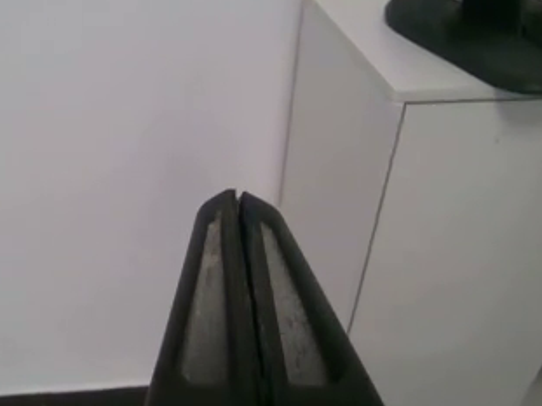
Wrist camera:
Can you tell how far the point at [483, 250] is from the camera?
Answer:
55.6 centimetres
I want to know how far the point at [135, 112] is from the point at [483, 250].
Answer:
43.1 centimetres
How far does the camera sit from the point at [199, 93]?
Answer:
71.8 centimetres
